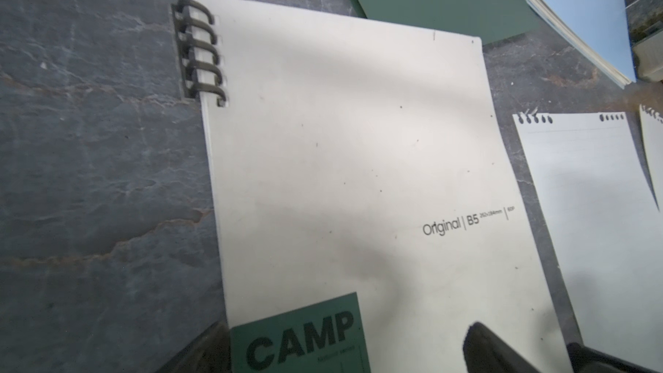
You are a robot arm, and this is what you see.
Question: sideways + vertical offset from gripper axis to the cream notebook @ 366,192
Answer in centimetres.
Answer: 0.9 cm right and 2.8 cm up

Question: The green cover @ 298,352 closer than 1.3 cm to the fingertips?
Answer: no

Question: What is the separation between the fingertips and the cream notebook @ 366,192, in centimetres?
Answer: 6.2 cm

